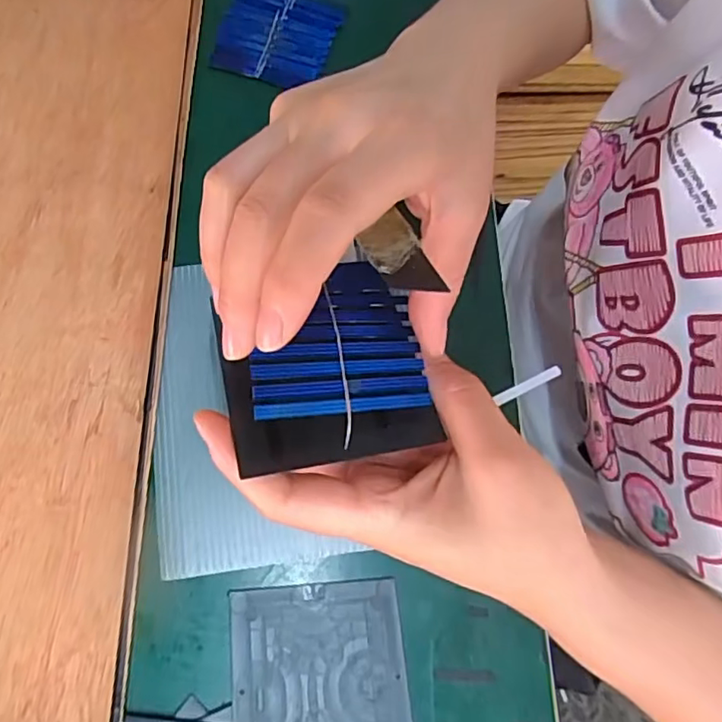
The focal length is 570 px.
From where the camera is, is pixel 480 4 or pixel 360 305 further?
pixel 480 4

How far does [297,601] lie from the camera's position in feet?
0.951

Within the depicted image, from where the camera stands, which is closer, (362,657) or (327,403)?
(327,403)

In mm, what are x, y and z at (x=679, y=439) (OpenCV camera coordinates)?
(138, 32, 277)

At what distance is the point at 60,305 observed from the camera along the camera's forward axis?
10.58 inches

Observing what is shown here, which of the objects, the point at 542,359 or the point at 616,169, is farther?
the point at 542,359

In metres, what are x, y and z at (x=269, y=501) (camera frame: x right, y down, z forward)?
(-0.034, 0.049, 0.212)

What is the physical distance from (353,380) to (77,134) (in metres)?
0.213

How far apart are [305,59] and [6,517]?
309 mm

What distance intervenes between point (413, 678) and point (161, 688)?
0.117 metres

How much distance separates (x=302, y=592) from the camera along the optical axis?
0.292 m

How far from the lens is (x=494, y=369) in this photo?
12.90 inches

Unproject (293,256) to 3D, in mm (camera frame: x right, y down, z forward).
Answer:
(-20, -30, 158)

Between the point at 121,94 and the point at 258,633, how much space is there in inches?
11.51

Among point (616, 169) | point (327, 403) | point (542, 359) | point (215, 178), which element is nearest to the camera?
point (215, 178)

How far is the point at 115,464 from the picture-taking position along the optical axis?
25.7 cm

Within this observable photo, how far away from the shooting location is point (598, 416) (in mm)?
325

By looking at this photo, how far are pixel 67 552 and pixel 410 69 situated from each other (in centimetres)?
24.8

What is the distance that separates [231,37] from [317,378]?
0.864ft

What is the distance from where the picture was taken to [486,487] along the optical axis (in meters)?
0.218

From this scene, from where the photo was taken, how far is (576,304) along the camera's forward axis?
32.8 cm

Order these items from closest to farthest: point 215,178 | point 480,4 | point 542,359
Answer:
point 215,178
point 480,4
point 542,359

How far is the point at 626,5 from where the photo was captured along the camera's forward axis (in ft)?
0.977
